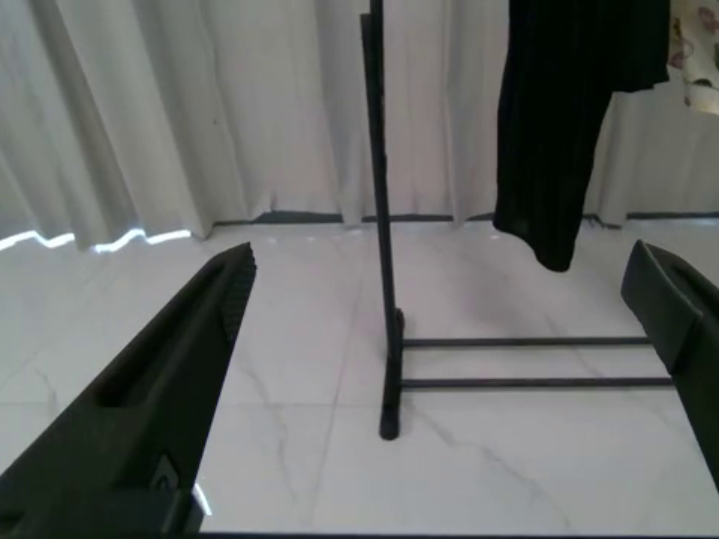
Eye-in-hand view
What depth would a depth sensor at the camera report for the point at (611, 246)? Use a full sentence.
The point at (611, 246) lies at roughly 1.55 metres from the camera.
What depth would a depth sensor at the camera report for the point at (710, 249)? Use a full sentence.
The point at (710, 249) lies at roughly 1.49 metres from the camera.
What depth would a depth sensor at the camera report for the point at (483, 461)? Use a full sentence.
The point at (483, 461) lies at roughly 0.91 metres from the camera.
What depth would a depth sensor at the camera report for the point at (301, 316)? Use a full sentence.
The point at (301, 316) lies at roughly 1.36 metres from the camera.
